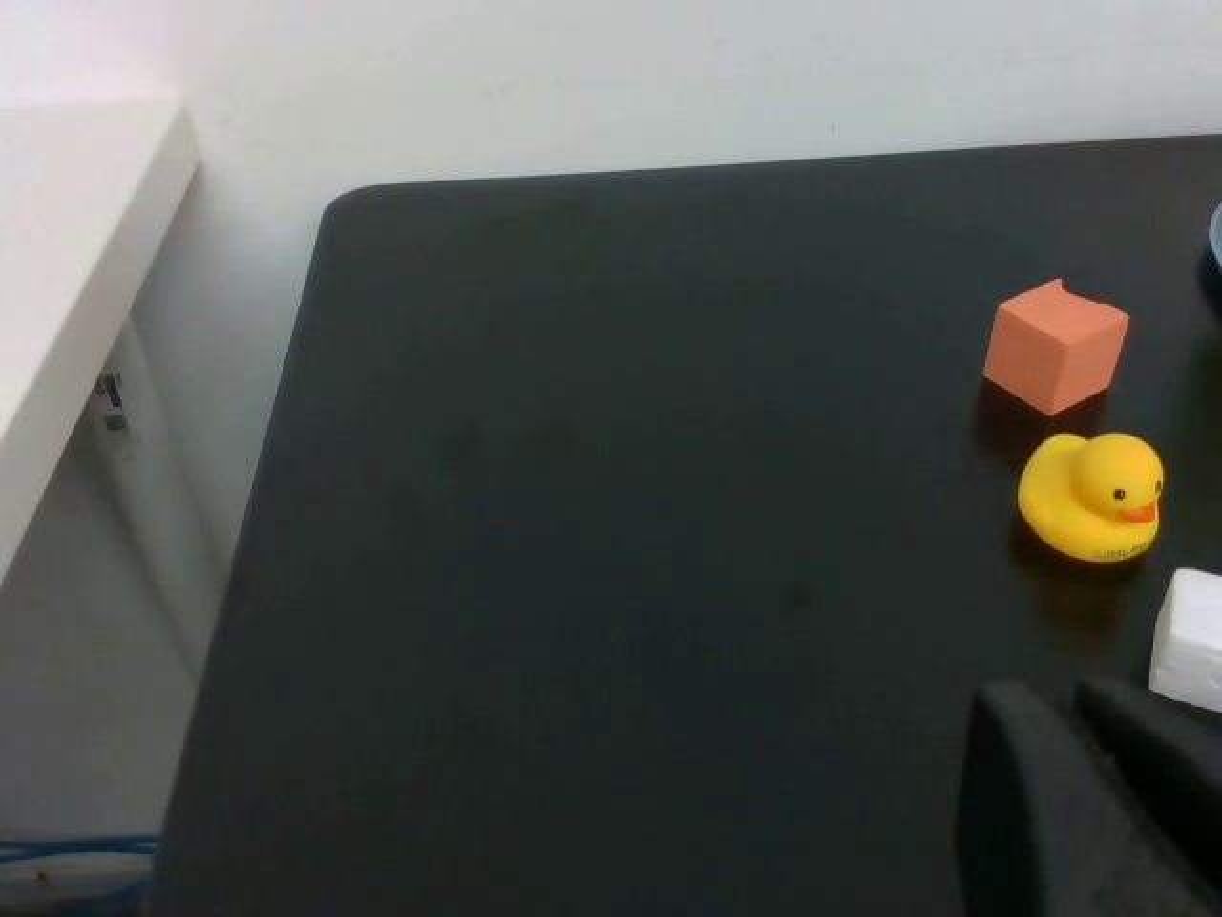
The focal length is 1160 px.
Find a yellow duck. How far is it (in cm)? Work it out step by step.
Location: (1089, 491)
Edge pixels: (1090, 440), (1090, 560)
Span in the image = 560 − 440 = 120 px
True span ≈ 4.4 cm
Distance from the camera = focal length × true span ÷ span in the image = 1160 × 4.4 ÷ 120 = 42.5 cm
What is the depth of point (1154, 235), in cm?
61.7
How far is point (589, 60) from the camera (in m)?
0.656
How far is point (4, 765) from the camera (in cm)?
99.1
